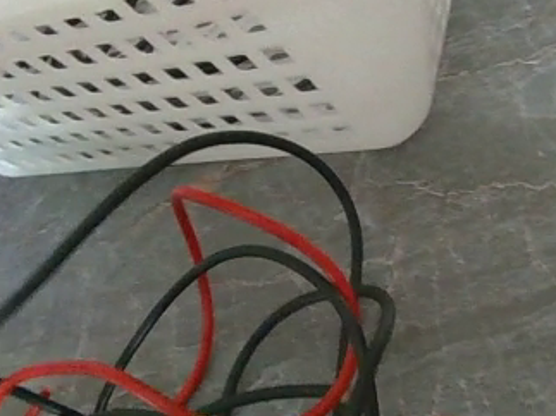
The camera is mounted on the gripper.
The white basket seen at 191,18 lies at roughly 0.15 m from the camera.
Seen from the camera, the spot at pixel 76,301 lies at a depth of 0.24 m.
The distance between the lens and the spot at pixel 92,129 is 0.22 m.
From the viewpoint of this photo, the spot at pixel 195,275 is 0.22 m away.
Seen from the camera, the spot at pixel 274,171 lies at a depth of 0.23 m.
The 3D distance between the white basket seen at 191,18 and the spot at pixel 57,401 comes to 0.13 m.
As far as I can tell, the spot at pixel 45,312 is 0.24 m from the camera.
